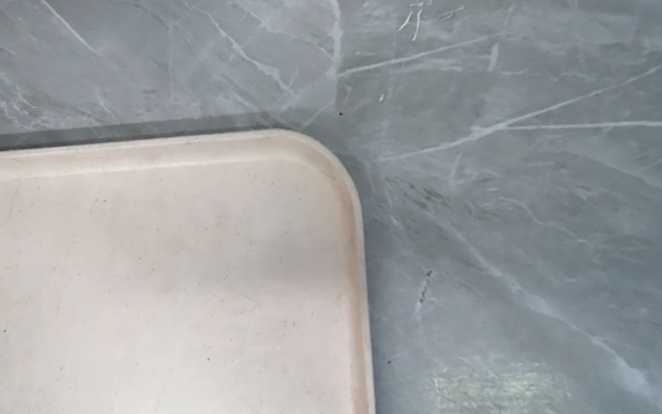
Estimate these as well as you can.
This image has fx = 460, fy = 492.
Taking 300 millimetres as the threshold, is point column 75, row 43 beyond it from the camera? nope
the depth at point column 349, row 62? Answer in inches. Point column 349, row 62 sits about 7.9 inches away.
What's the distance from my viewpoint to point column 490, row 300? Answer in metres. 0.194 metres.
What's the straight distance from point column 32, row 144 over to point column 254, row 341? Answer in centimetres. Roughly 13.3 centimetres.
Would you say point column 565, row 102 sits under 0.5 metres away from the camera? yep
